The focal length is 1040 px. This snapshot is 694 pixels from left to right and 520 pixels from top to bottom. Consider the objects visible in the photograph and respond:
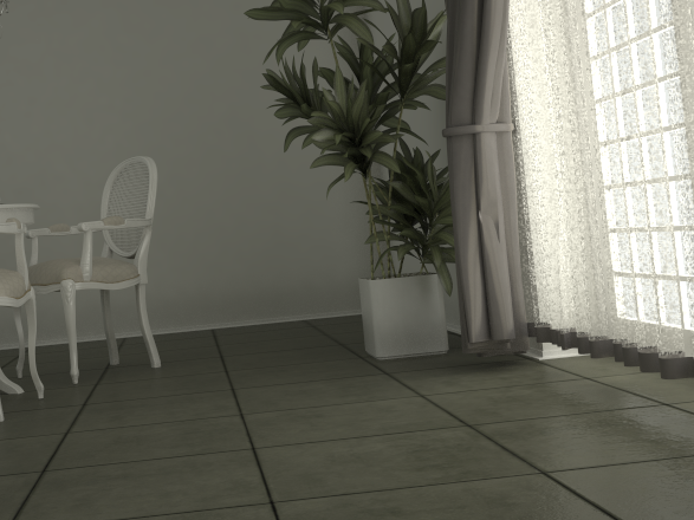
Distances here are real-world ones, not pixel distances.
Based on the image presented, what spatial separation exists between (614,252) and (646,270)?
7.0 inches

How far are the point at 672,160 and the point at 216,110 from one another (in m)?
4.54

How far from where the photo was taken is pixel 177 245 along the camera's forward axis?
7.03 meters

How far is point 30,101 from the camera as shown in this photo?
685 cm

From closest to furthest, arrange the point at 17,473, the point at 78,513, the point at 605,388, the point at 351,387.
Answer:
1. the point at 78,513
2. the point at 17,473
3. the point at 605,388
4. the point at 351,387

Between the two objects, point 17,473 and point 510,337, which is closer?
point 17,473

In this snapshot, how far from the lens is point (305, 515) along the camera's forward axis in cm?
222

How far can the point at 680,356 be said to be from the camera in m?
2.98

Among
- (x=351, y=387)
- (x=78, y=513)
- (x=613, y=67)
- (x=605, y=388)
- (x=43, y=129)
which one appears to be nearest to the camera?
(x=78, y=513)

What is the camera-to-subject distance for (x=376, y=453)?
2.78 metres

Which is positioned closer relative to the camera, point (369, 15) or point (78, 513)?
point (78, 513)

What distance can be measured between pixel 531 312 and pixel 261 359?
1428 millimetres

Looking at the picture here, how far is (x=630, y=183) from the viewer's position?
309 cm

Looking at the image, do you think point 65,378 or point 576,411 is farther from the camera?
point 65,378

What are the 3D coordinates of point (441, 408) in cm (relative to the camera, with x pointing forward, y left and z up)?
(336, -29, -46)

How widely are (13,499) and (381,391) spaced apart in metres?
1.55

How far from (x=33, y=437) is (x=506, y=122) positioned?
2120 mm

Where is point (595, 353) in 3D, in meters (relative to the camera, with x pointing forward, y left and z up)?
(3.49, -0.80, -0.30)

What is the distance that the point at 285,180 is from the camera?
7.13 m

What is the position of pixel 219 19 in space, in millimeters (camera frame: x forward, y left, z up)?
(7045, 874, 1652)

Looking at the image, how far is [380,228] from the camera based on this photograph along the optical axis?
7.24 m

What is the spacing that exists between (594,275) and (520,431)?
0.78m

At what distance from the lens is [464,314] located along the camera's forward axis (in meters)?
4.07
